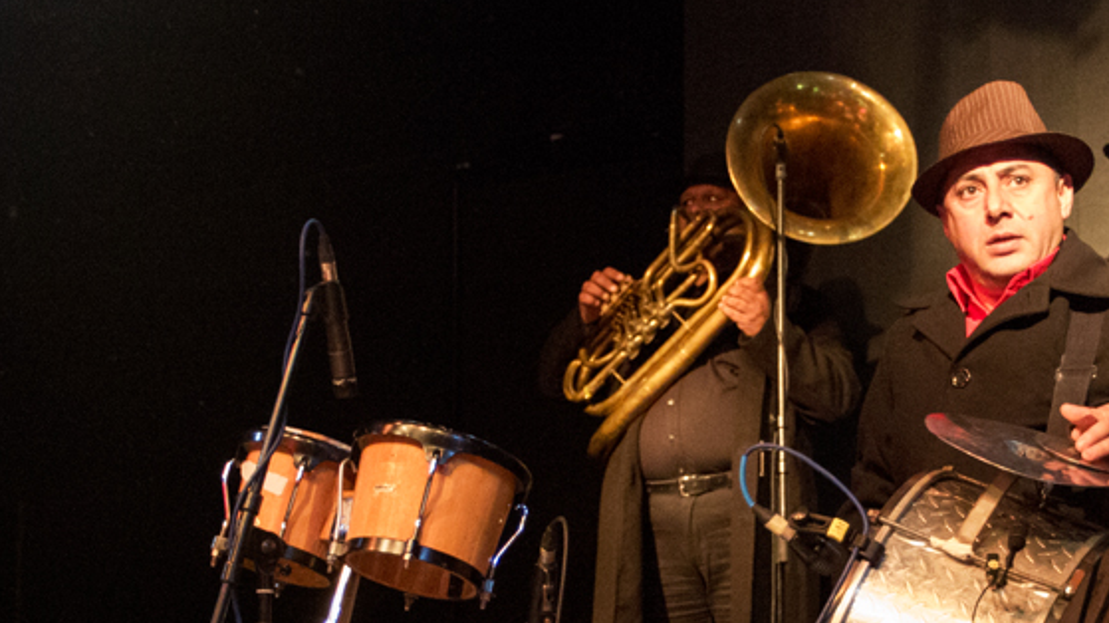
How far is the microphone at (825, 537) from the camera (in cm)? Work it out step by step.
Edges: (752, 506), (881, 556)
Actual size across the view ≈ 23.0 cm
Size in pixels = √((881 - 752)² + (556 - 506)²) = 138 px
Focal length ≈ 1340 px
Depth = focal length · actual size / size in pixels = 1340 · 23.0 / 138 = 223.3 cm
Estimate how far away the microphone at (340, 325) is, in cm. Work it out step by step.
Edges: (325, 230), (345, 398)
Actual size across the view ≈ 37.4 cm
Size in pixels = √((345 - 325)² + (398 - 230)²) = 169 px
Depth = focal length · actual size / size in pixels = 1340 · 37.4 / 169 = 296.5 cm
